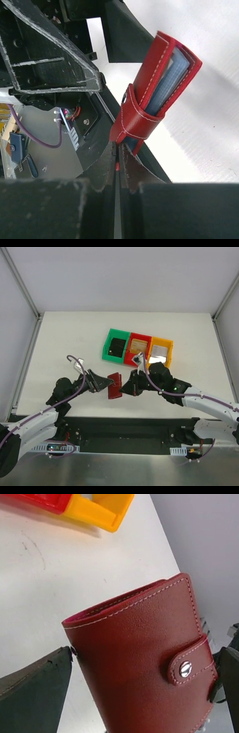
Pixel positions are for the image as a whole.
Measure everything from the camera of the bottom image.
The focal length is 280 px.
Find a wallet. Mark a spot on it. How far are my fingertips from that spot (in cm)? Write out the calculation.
Where the fingertips would meet: pixel (144, 652), depth ≈ 14.9 cm
Wallet: pixel (142, 673), depth ≈ 15.4 cm
Ahead = object depth - fingertip depth = 15.4 - 14.9 = 0.5 cm
Right of the fingertips ≈ -0.1 cm
Down from the fingertips ≈ 1.2 cm
Distance = sqrt(ahead^2 + right^2 + down^2) = sqrt(0.5^2 + (-0.1)^2 + 1.2^2) = 1.3 cm
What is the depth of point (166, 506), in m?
0.775
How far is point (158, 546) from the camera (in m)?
0.674
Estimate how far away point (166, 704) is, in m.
0.166
